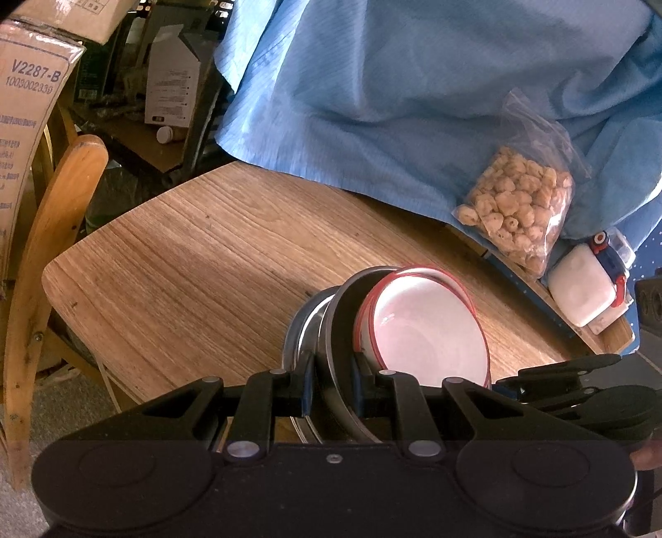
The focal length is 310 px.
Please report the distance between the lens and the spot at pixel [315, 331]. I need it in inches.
7 inches
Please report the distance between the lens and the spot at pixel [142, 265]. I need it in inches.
7 inches
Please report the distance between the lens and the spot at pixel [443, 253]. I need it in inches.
17 inches
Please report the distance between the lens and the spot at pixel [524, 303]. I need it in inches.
19 inches
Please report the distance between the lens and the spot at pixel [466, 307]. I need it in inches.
7 inches
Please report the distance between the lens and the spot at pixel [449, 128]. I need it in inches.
15 inches
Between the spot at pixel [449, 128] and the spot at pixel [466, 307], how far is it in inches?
13 inches
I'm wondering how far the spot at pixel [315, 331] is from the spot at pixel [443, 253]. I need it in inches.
12 inches
